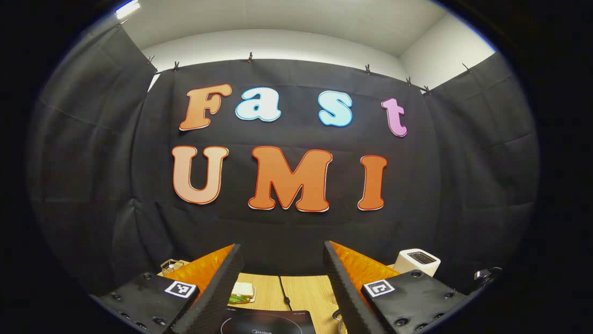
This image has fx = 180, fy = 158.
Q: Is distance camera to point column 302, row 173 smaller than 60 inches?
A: Yes
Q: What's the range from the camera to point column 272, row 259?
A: Relative to the camera, point column 272, row 259 sits at a depth of 26.4 inches.
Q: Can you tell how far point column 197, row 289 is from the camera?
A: Measured from the camera, point column 197, row 289 is 2.2 inches away.
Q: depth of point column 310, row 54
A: Along the camera's viewing axis, point column 310, row 54 is 50.5 inches out.
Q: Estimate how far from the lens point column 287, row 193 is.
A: The range from the camera to point column 287, row 193 is 28.0 inches.
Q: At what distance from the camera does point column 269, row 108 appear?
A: The camera depth at point column 269, row 108 is 31.5 inches.
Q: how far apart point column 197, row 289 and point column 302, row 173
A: distance from point column 197, row 289 to point column 302, row 173 is roughly 26.7 inches
